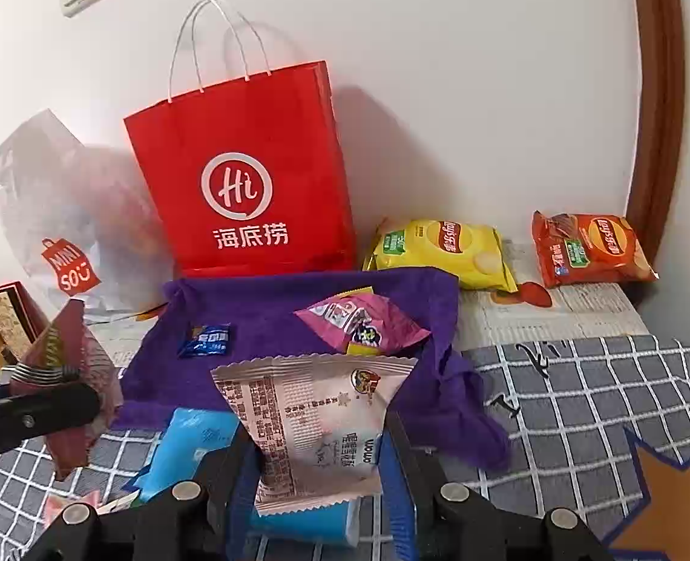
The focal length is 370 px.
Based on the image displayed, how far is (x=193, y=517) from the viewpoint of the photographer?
0.061 m

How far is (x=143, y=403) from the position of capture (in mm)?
304

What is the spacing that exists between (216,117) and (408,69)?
0.245m

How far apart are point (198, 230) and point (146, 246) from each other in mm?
90

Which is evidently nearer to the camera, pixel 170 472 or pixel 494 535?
pixel 494 535

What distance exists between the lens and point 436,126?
461 mm

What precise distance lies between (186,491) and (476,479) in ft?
0.844

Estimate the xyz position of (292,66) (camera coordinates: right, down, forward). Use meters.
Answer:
(-0.061, -0.275, 0.416)

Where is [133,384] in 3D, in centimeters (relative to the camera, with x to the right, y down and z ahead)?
(-21.9, 10.3, 33.1)

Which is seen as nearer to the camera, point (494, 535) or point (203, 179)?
point (494, 535)

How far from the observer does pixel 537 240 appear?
48.2 cm

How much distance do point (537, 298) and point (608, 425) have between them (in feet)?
0.647

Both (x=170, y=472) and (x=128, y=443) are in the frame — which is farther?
(x=128, y=443)

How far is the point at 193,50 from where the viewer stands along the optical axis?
40.2 centimetres

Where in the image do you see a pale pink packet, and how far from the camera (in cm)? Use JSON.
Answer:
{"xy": [313, 417], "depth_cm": 10.0}

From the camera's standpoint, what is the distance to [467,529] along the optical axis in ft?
0.188

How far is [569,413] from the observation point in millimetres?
285

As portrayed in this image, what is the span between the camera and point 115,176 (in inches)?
17.11
